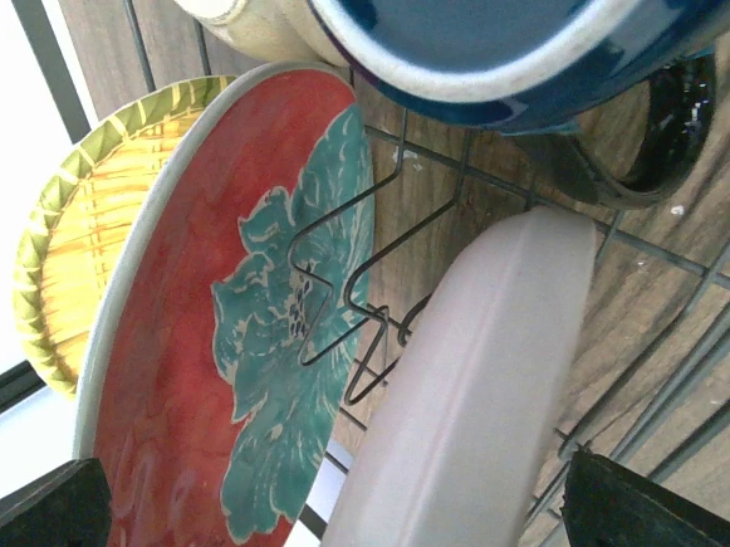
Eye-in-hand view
The yellow-orange grid-patterned plate @ (70, 284) is positioned to the gripper's left.
To grasp the translucent pale whitish plate @ (468, 428), the jaws have to slide right.
The three-part move needed to put the fingertips on the dark blue mug @ (491, 50) is two centimetres right, eight centimetres up and one centimetre forward.
Viewed through the wrist-mounted camera, the translucent pale whitish plate @ (468, 428) is displaced vertically from the gripper's boresight by two centimetres up.
The along-axis distance from the fingertips to the yellow-orange grid-patterned plate @ (70, 284) works out to eleven centimetres.
The distance between the camera and the translucent pale whitish plate @ (468, 428) comes out to eight centimetres.
